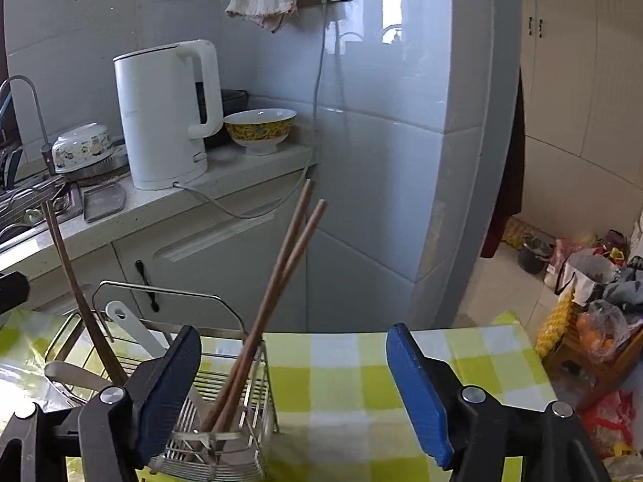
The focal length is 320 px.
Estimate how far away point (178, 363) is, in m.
0.092
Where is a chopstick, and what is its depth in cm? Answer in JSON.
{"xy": [111, 363], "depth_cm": 21.7}
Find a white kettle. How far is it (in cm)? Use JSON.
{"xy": [155, 79], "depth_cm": 43.4}
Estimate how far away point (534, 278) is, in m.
1.532
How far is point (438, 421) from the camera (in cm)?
6.8
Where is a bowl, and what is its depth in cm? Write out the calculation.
Location: (260, 131)
Opposite edges: (229, 134), (290, 129)
Span in the image = √((290 - 229)² + (134 - 129)²) = 61 px
True span ≈ 12.1 cm
Distance from the camera = focal length · true span / span in the image = 320 · 12.1 / 61 = 63.5 cm
